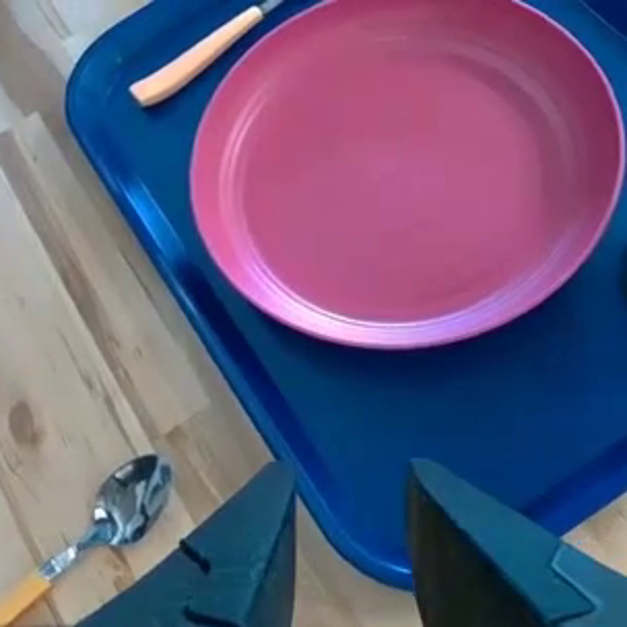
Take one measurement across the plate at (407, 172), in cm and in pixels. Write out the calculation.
Physical size ≈ 24.9 cm
Edges: (190, 174), (621, 174)
Size in pixels = 621 - 190 = 431 px
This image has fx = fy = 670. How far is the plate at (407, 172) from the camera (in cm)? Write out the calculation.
Distance from the camera = focal length · physical size / size in pixels = 670 · 24.9 / 431 = 38.7 cm
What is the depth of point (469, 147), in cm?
41.7
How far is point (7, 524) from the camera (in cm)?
40.4
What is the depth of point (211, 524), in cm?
7.9
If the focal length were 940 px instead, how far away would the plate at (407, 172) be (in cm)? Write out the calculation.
Distance from the camera = focal length · physical size / size in pixels = 940 · 24.9 / 431 = 54.3 cm
